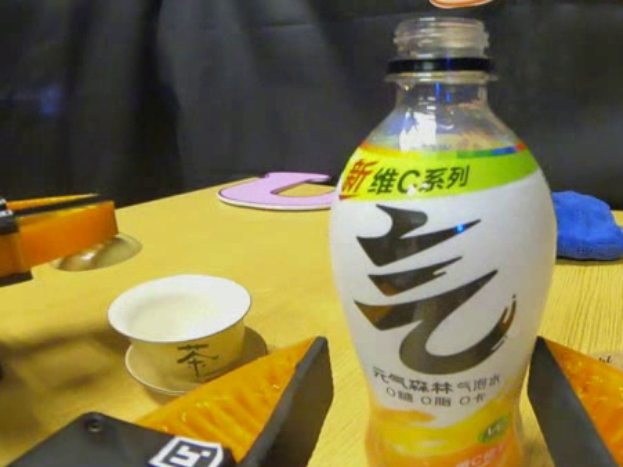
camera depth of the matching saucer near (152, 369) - 29.2 centimeters.
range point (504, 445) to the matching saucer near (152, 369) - 23.7 centimeters.
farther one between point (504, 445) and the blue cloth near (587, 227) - The blue cloth near (587, 227).
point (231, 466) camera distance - 8.6 centimeters.
